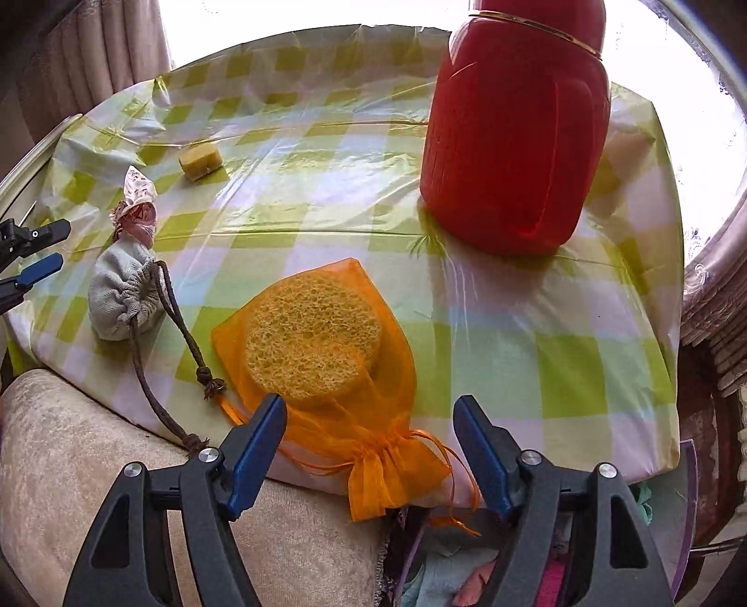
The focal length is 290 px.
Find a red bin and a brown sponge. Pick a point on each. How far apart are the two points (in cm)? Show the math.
Red bin: pixel (519, 121), depth ≈ 10.9 cm
Brown sponge: pixel (312, 335), depth ≈ 15.0 cm
Offset in the image plane ≈ 15.9 cm
Depth offset = 15.0 - 10.9 = 4.1 cm
Straight-line distance = √(offset in the image plane² + depth offset²) = √(15.9² + 4.1²) = 16.4 cm
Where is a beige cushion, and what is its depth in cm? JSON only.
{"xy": [289, 553], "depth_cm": 9.4}
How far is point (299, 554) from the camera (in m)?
0.095
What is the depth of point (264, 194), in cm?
24.7
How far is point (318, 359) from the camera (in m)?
0.142
